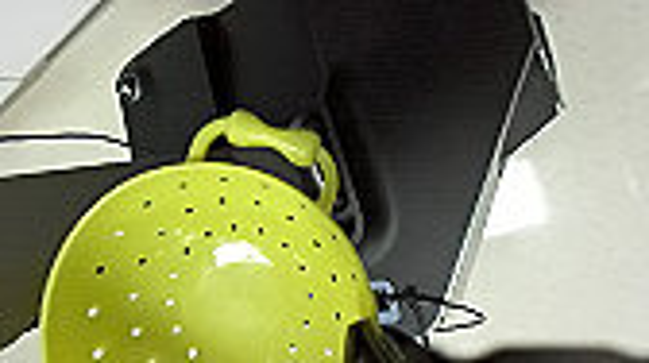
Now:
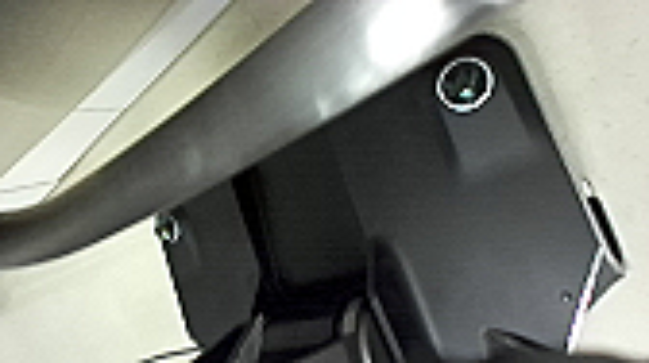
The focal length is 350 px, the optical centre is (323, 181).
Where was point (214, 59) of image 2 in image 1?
out of view
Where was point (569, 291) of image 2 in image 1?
[504, 90]
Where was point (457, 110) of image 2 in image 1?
out of view
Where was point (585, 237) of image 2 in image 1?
[523, 35]
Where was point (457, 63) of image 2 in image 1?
out of view
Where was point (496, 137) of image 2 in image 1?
out of view
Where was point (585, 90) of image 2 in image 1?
out of view
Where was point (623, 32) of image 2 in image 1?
out of view
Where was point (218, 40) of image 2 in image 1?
out of view
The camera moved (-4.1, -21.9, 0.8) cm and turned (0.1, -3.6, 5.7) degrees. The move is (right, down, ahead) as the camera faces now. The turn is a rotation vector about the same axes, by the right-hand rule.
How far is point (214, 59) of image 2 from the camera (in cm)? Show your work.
Match in image 1: out of view, so can't triangulate
Estimated depth ≈ 83.8 cm
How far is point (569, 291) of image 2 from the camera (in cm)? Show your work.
Match in image 1: (504, 90)
Lens distortion: small
Without the rotation = (504, 90) rotated by (-0.1, 3.6, -5.7) degrees = (522, 68)
Parallax in y = 68 − 291 = -223 px
Pixels from centre = 68 − 181 = -113 px
Depth = (focal length × move down − pixels from centre × move ahead) / parallax = (350 × (-21.9) − (-113) × 0.8) / (-223) = (-7665 − (-90.4)) / (-223) = -7574.6 / (-223) = 34.0 cm
